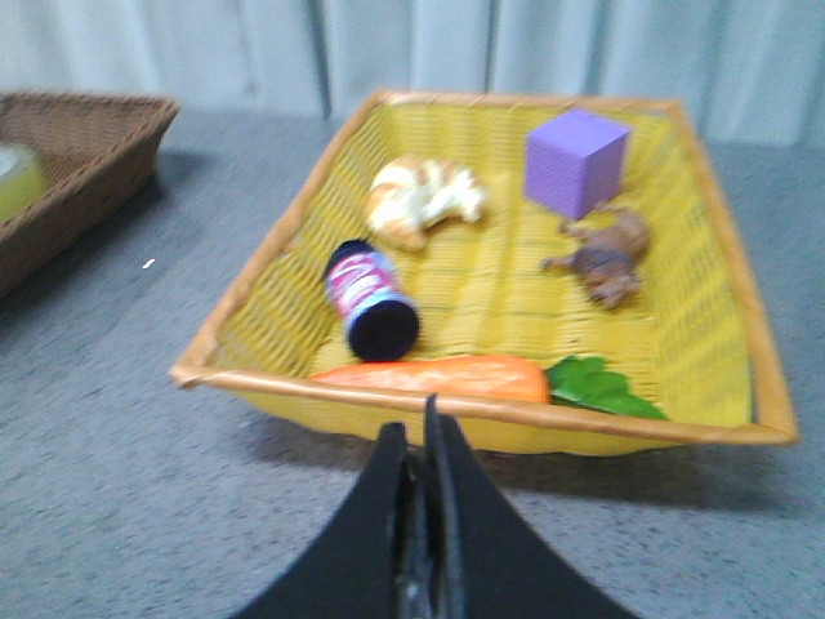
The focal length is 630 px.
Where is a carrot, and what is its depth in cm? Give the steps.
Position in the image: (508, 377)
Opposite edges: (357, 364), (547, 380)
Span in the image = √((547 − 357)² + (380 − 364)²) = 191 px
Real span ≈ 10.5 cm
Depth = focal length × real span / span in the image = 630 × 10.5 / 191 = 34.6 cm
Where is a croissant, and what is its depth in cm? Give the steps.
Position in the image: (417, 192)
Opposite edges: (368, 224), (470, 172)
Span in the image = √((470 − 368)² + (224 − 172)²) = 114 px
Real span ≈ 9.7 cm
Depth = focal length × real span / span in the image = 630 × 9.7 / 114 = 53.6 cm
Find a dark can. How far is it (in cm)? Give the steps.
Position in the image: (379, 316)
Opposite edges: (340, 315), (399, 286)
Span in the image = √((399 − 340)² + (315 − 286)²) = 66 px
Real span ≈ 4.0 cm
Depth = focal length × real span / span in the image = 630 × 4.0 / 66 = 38.2 cm
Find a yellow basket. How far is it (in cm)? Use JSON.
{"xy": [691, 342], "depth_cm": 37.0}
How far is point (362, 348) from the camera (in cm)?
38.1
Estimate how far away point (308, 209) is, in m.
0.473
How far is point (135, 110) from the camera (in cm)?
64.0
